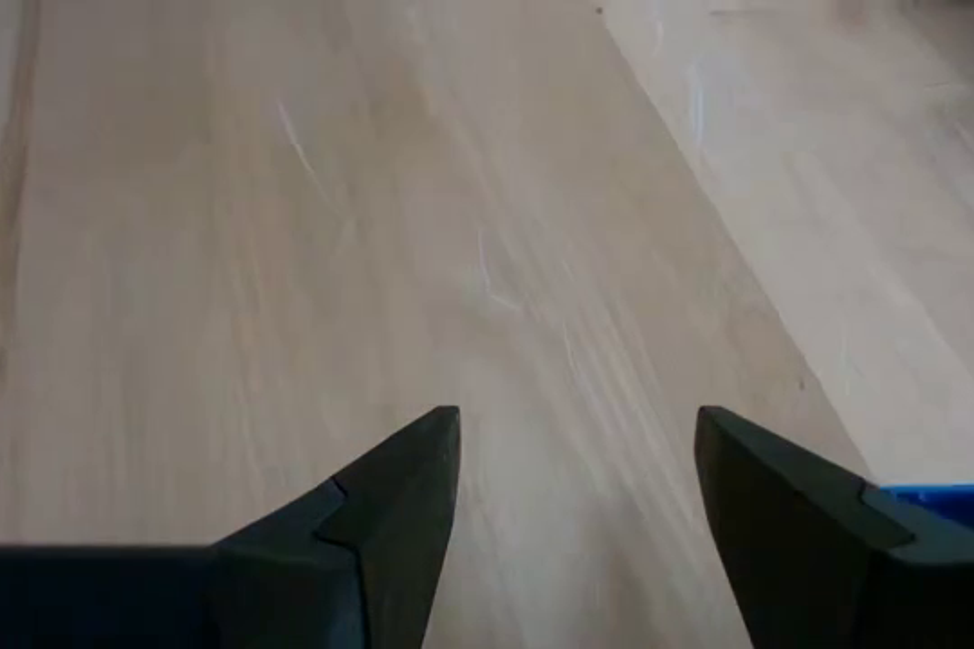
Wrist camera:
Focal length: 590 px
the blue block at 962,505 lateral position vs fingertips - Right 8 cm
